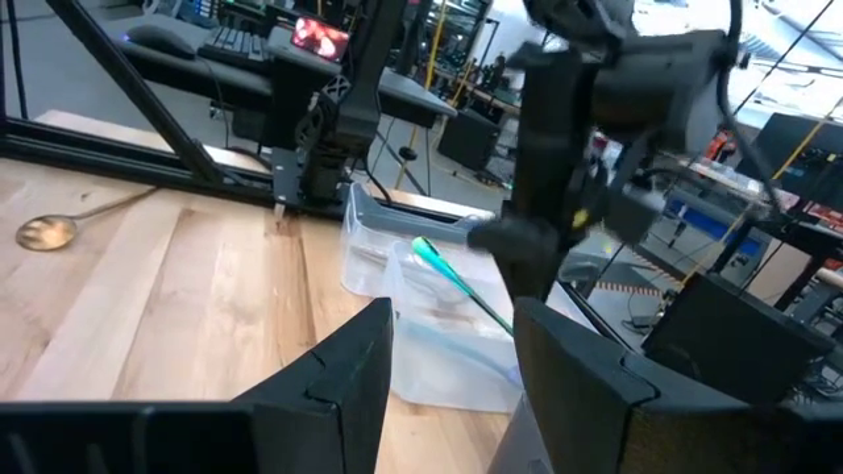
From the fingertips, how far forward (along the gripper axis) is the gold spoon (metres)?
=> 0.25 m
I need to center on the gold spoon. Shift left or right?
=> Left
